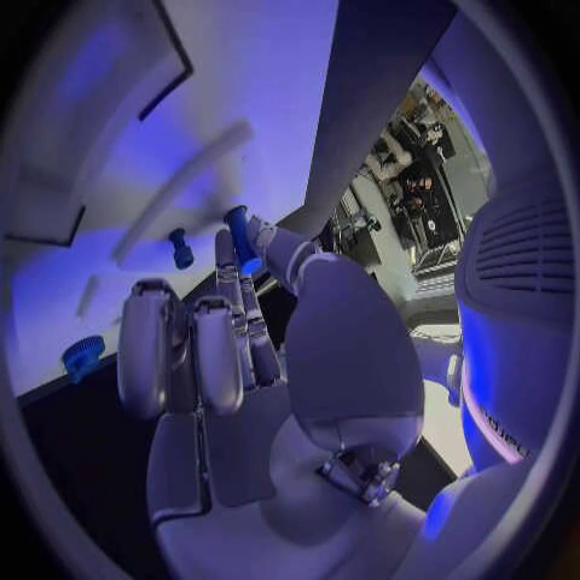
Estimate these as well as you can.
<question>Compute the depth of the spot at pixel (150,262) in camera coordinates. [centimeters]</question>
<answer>~9.8 cm</answer>
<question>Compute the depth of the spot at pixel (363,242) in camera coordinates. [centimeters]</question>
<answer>~137.3 cm</answer>
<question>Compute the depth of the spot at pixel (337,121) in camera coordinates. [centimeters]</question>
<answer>~10.6 cm</answer>
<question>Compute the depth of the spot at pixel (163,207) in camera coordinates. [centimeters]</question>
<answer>~7.1 cm</answer>
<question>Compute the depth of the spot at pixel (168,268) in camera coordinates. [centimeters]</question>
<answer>~12.7 cm</answer>
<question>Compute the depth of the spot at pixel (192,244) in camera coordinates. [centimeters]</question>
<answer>~12.5 cm</answer>
